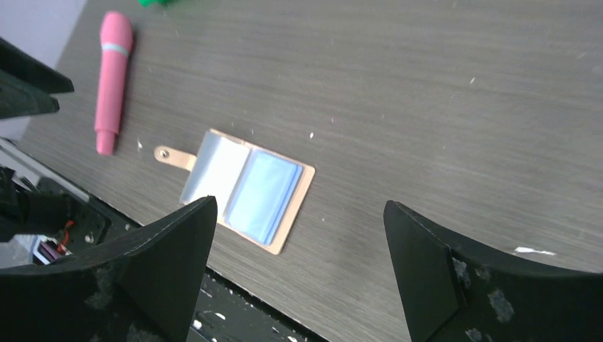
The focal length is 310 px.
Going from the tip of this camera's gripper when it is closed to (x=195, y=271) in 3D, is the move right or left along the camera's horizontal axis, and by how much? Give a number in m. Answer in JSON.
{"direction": "left", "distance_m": 0.041}

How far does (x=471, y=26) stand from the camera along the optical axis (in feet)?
1.03

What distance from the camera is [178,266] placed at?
0.353ft

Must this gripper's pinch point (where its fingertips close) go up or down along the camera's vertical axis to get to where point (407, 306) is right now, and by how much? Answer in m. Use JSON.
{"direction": "down", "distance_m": 0.035}

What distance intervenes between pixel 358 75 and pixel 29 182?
0.58m

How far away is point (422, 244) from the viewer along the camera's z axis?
0.336ft

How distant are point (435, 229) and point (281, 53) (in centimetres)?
34.9

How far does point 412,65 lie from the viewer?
32.9cm

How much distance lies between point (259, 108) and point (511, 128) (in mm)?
275

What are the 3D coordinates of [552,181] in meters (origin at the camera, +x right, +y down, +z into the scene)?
(0.213, 0.008, 0.260)

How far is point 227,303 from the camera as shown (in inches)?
13.77

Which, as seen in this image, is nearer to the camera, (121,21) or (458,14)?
(458,14)

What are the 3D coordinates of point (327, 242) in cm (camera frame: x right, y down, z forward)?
(2.5, 7.3, 32.1)

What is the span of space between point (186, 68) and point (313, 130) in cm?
23.8

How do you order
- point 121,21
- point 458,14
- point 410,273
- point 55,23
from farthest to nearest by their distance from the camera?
point 55,23
point 121,21
point 458,14
point 410,273

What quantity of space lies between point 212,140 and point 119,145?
0.669 feet

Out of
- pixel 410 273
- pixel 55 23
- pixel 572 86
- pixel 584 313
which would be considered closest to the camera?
pixel 584 313

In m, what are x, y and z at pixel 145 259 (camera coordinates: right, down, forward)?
(-0.044, 0.024, 0.085)

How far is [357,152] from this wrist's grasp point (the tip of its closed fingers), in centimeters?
19.4

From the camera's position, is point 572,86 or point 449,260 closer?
point 449,260

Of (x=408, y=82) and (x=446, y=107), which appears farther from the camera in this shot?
(x=408, y=82)

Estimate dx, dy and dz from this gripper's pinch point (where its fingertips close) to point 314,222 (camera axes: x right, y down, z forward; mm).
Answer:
(15, 37, 182)

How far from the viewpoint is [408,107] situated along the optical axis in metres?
0.32

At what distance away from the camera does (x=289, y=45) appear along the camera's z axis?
0.40 metres

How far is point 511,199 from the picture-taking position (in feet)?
0.88

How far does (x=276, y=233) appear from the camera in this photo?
1.111 ft

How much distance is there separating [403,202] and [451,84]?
129 millimetres
